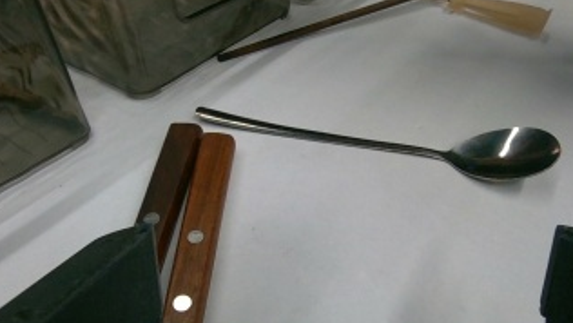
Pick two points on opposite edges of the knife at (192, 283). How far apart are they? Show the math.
True span ≈ 1.3 cm
Endpoints: (170, 279), (208, 287)
Span in the image = √((208 − 170)² + (287 − 279)²) = 39 px
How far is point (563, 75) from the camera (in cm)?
28.4
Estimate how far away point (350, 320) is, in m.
0.146
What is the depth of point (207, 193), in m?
0.165
